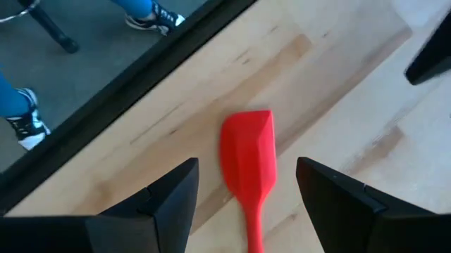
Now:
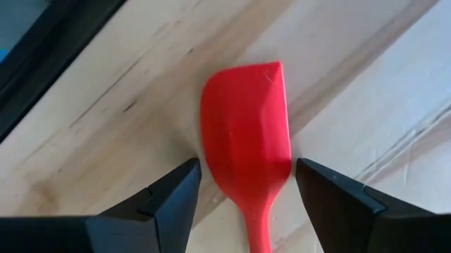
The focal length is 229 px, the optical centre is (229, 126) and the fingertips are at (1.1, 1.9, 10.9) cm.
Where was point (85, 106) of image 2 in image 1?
[142, 130]
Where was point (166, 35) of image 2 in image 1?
[201, 89]
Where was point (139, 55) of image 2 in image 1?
[182, 97]
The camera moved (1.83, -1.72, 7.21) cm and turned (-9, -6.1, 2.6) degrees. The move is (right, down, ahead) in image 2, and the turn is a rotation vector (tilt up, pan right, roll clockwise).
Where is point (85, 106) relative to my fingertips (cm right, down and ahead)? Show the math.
Match in image 1: (142, 130)
Lens distortion: small
Corrected for the turn = (142, 130) rotated by (9, 6.1, -2.6) degrees = (168, 98)
Shift in x = 168 − 85 = 83 px
Pixels from centre = 168 − 229 = -61 px
Depth = (focal length × move right − pixels from centre × move ahead) ÷ shift = (229 × 1.83 − (-61) × 7.21) ÷ 83 = (419.07 − (-439.81)) ÷ 83 = 858.88 ÷ 83 = 10.3 cm
Right of the camera = (x − centre x) × depth ÷ focal length = (85 − 229) × 10.3 ÷ 229 = -6.5 cm
Down from the camera = (y − centre y) × depth ÷ focal length = (106 − 126) × 10.3 ÷ 229 = -0.9 cm
From the fingertips = (right, down, depth) − fingertips = (-6.5, -0.9, 10.3) − (1.1, 1.9, 10.9) = (-7.6, -2.8, -0.6) cm
Is that point where the fingertips would close? no
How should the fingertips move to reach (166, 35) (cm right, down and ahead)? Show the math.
Match in image 1: (201, 89)
Lens distortion: small
Corrected for the turn = (201, 89) rotated by (9, 6.1, -2.6) degrees = (222, 52)
Shift in x = 222 − 166 = 56 px
Pixels from centre = 222 − 229 = -7 px
Depth = (focal length × move right − pixels from centre × move ahead) ÷ shift = (229 × 1.83 − (-7) × 7.21) ÷ 56 = (419.07 − (-50.47)) ÷ 56 = 469.54 ÷ 56 = 8.4 cm
Right of the camera = (x − centre x) × depth ÷ focal length = (166 − 229) × 8.4 ÷ 229 = -2.3 cm
Down from the camera = (y − centre y) × depth ÷ focal length = (35 − 126) × 8.4 ÷ 229 = -3.3 cm
From the fingertips = (right, down, depth) − fingertips = (-2.3, -3.3, 8.4) − (1.1, 1.9, 10.9) = (-3.4, -5.2, -2.5) cm
Is that point where the fingertips would close? no
